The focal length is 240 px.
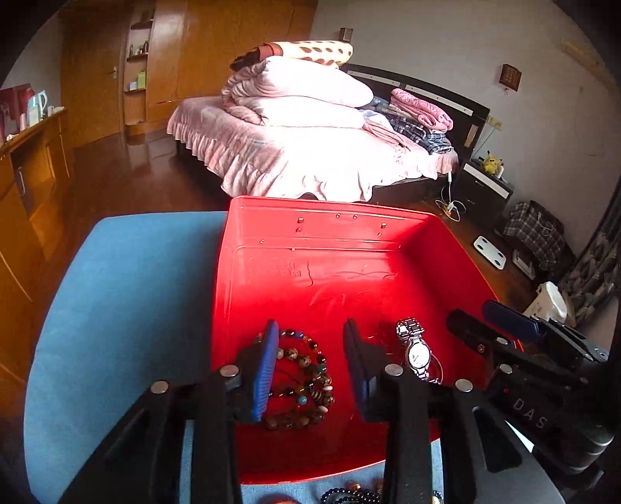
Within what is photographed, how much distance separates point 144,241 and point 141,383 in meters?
0.175

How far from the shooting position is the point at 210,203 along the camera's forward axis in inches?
50.50

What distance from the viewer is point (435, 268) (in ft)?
0.896

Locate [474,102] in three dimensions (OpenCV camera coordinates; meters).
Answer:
(1.531, -1.513, 1.435)

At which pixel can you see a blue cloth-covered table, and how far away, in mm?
[128,295], 188 mm

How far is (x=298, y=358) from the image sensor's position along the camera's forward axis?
18.0 cm

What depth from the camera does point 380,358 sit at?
0.276 feet

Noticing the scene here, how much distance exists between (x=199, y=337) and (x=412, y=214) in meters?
0.266

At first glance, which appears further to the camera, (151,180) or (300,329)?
(151,180)

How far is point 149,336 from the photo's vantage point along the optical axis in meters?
0.168

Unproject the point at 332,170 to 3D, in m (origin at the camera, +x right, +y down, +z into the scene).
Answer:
(0.084, -0.363, 0.869)

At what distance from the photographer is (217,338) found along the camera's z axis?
0.404 feet

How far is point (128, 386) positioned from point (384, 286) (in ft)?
0.909

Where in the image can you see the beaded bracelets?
(307, 372)

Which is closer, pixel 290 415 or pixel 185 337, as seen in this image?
pixel 290 415

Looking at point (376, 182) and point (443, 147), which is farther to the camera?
point (443, 147)

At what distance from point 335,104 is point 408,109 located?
70.2 centimetres

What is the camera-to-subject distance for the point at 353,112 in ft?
3.481

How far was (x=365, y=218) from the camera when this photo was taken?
0.866ft
